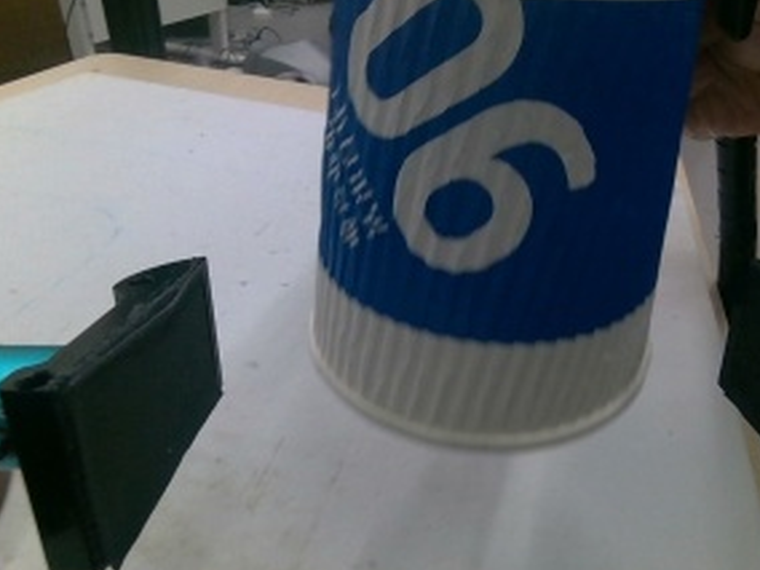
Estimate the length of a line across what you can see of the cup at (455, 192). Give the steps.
Real span ≈ 5.8 cm
Endpoints: (323, 182), (667, 208)
Span in pixels = √((667 - 323)² + (208 - 182)²) = 345 px
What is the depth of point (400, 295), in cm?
9.6
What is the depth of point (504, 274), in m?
0.091
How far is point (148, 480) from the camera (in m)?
0.074
